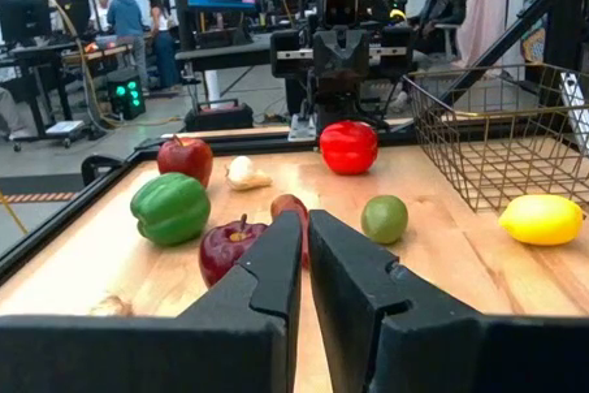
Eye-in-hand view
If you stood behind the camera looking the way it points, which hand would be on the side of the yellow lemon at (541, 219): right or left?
right

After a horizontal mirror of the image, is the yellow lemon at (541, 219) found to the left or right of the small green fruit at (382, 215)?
left

